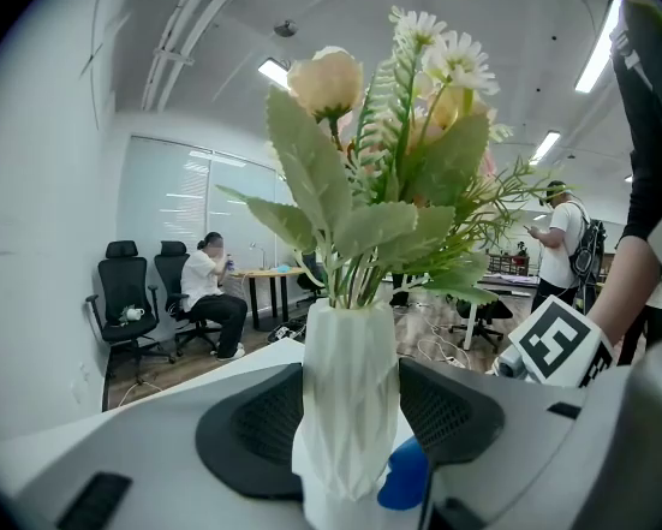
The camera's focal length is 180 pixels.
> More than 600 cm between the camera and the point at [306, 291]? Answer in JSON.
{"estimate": false}
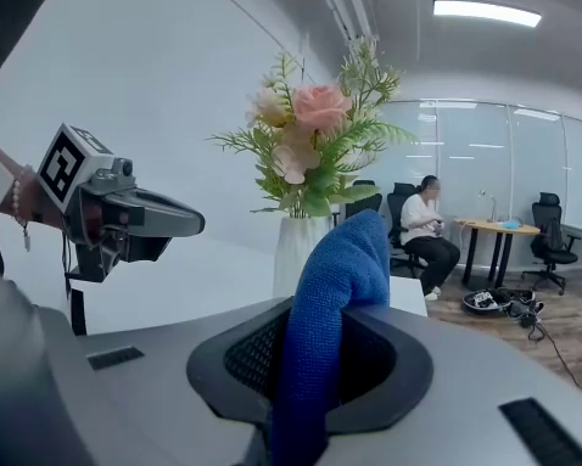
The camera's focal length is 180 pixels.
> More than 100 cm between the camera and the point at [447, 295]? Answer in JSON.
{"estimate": true}
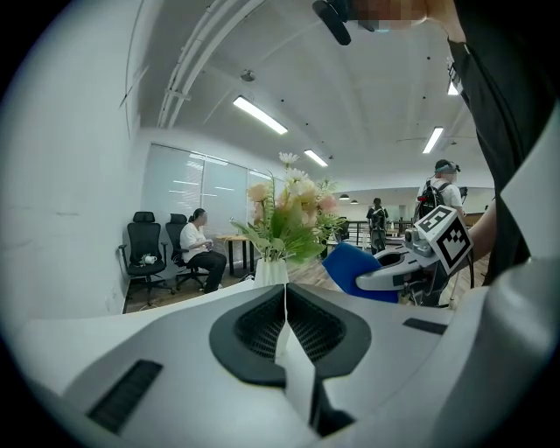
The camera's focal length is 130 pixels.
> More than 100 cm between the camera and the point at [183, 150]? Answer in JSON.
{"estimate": true}
